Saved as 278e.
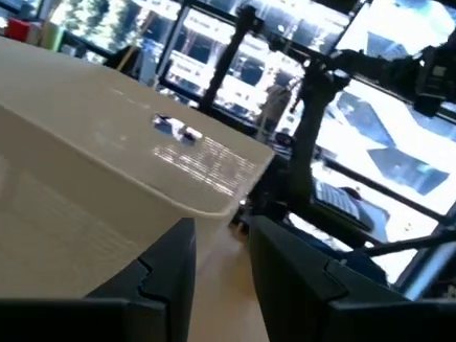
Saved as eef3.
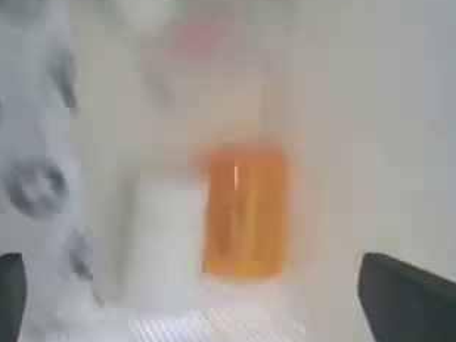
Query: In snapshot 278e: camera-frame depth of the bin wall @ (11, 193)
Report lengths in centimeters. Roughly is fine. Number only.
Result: 16
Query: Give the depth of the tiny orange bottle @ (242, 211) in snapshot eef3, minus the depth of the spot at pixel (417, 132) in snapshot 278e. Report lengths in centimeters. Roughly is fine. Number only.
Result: -302
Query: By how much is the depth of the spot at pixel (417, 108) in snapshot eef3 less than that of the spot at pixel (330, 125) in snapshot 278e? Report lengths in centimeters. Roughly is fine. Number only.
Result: 319
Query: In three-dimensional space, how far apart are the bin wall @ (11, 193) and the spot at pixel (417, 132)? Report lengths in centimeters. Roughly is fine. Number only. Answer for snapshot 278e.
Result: 360
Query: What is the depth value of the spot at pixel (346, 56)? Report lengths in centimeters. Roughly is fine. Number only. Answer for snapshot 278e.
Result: 73
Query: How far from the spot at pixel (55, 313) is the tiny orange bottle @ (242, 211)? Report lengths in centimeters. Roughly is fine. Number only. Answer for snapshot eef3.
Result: 11
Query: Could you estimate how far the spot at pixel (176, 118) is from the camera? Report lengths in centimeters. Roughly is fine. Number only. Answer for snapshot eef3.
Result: 23
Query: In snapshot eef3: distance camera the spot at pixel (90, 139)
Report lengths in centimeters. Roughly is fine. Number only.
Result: 21
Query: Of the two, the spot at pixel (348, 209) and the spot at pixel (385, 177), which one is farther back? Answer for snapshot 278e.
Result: spot at pixel (385, 177)
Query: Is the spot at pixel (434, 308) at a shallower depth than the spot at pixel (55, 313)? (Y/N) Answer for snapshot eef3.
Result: Y
